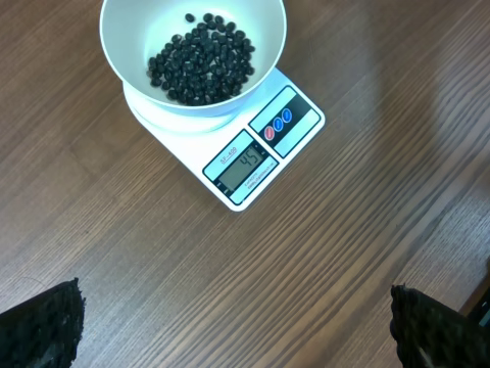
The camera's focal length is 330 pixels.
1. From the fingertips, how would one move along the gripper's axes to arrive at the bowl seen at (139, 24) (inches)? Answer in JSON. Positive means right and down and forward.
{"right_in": -4, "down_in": -3, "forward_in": 12}
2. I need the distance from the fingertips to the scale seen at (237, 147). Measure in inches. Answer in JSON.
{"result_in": 11}
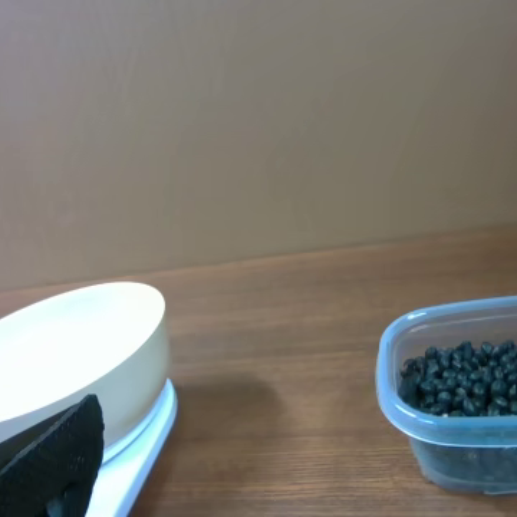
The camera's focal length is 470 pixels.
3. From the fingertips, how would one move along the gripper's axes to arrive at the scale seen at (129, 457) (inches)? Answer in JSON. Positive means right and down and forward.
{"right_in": -6, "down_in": 8, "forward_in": 7}
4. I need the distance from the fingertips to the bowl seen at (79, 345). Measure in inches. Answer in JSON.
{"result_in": 15}
